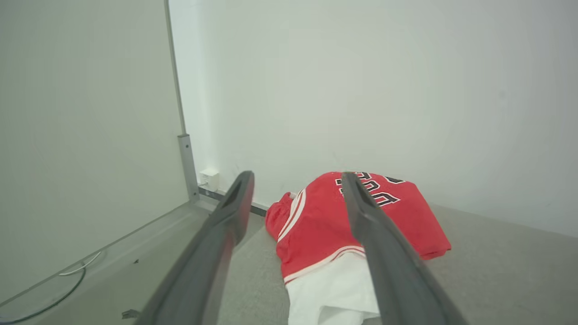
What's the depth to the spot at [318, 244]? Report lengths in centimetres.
32.2 centimetres from the camera.

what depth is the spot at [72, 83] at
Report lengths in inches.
Close to 24.0 inches.

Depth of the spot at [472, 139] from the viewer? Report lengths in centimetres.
Close to 54.9 centimetres.

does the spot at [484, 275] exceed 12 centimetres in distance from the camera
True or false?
true

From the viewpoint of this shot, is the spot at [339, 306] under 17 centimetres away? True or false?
false

